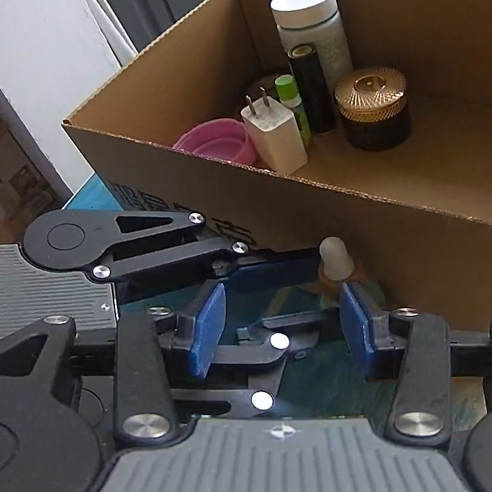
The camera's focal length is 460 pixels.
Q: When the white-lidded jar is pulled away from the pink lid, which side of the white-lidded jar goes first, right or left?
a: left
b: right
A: b
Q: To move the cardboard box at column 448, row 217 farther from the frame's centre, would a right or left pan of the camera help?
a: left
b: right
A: a
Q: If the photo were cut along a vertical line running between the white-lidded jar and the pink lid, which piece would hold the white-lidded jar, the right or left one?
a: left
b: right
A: b
